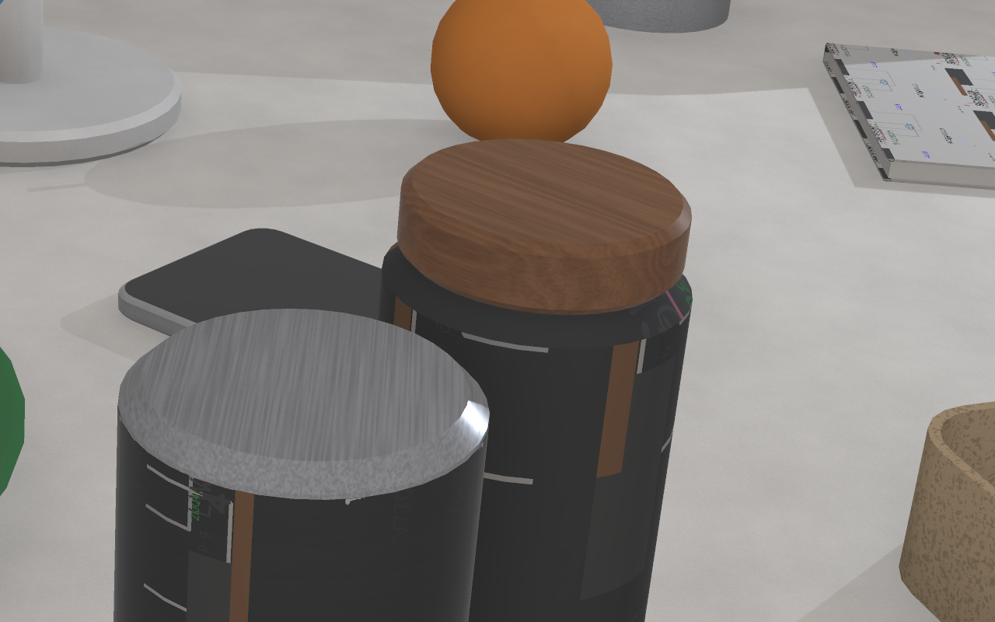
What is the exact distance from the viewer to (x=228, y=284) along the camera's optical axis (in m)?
0.669

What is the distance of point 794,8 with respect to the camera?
3.415 ft

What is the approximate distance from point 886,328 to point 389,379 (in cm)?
36.5

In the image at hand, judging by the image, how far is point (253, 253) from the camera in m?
0.692

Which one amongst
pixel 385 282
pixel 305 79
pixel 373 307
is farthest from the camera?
pixel 305 79

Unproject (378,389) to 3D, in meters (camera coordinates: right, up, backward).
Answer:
(-0.021, -0.014, -0.369)

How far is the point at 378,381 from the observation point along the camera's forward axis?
0.372 meters

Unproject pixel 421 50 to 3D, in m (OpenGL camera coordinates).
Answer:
(-0.034, 0.116, -0.925)

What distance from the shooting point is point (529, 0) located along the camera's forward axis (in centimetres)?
79.2

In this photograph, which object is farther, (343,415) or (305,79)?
(305,79)

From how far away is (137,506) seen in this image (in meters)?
0.359

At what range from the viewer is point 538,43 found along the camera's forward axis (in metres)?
0.784

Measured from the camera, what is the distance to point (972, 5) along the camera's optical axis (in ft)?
3.533

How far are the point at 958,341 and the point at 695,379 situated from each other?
10.4 centimetres

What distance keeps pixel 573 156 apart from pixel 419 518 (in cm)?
11.3

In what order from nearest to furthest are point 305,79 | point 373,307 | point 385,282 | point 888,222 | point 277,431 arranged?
1. point 277,431
2. point 385,282
3. point 373,307
4. point 888,222
5. point 305,79

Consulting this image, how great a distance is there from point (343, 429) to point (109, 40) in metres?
0.533

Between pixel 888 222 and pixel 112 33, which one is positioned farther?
pixel 112 33

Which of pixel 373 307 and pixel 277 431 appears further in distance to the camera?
pixel 373 307

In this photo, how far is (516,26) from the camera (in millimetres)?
785

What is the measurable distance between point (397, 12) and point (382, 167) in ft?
0.648

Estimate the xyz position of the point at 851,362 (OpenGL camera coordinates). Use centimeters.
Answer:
(11.6, -1.7, -67.9)

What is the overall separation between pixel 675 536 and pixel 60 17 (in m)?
0.466
